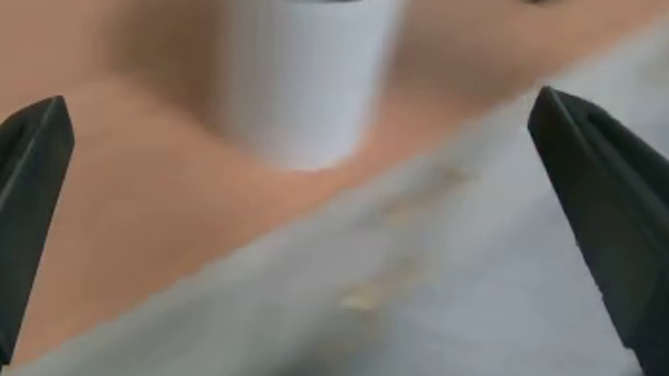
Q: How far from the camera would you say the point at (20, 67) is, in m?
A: Its depth is about 0.601 m.
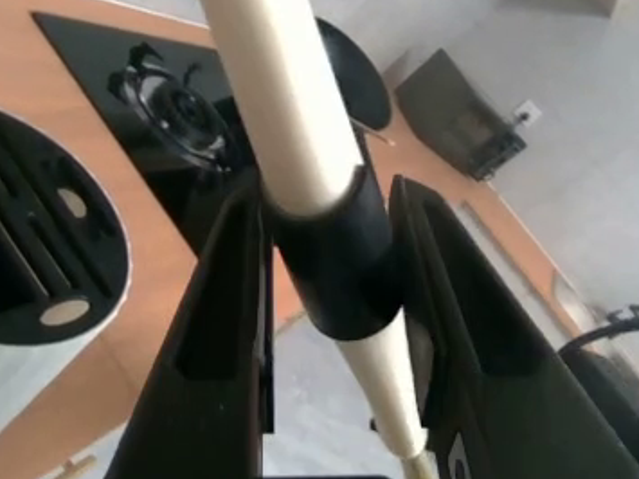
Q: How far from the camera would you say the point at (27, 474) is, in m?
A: Its depth is about 0.394 m.
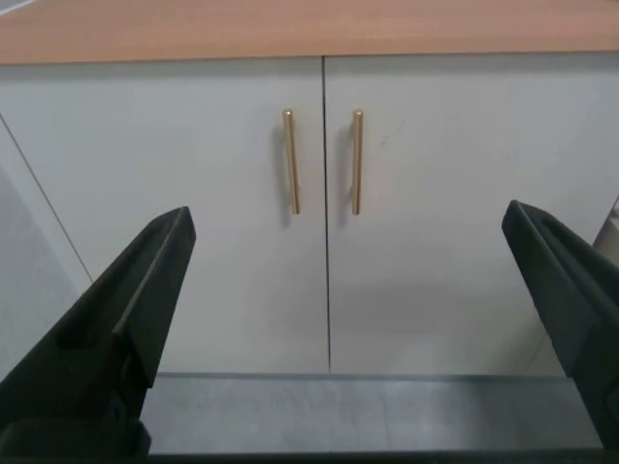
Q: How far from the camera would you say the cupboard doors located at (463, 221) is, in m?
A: Its depth is about 0.611 m.
